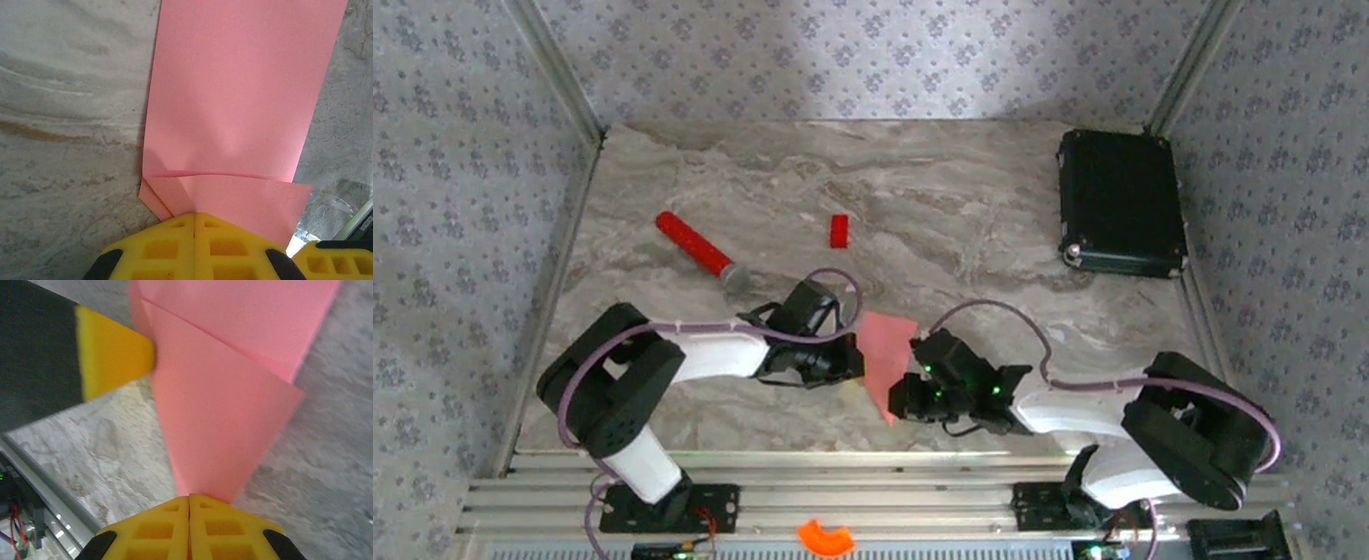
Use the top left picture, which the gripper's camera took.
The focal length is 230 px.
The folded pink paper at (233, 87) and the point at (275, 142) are 1.8 inches apart.
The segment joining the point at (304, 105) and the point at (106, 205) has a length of 4.3 inches.
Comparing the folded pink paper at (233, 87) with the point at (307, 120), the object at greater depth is the point at (307, 120).
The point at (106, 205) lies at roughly 2.7 inches from the camera.
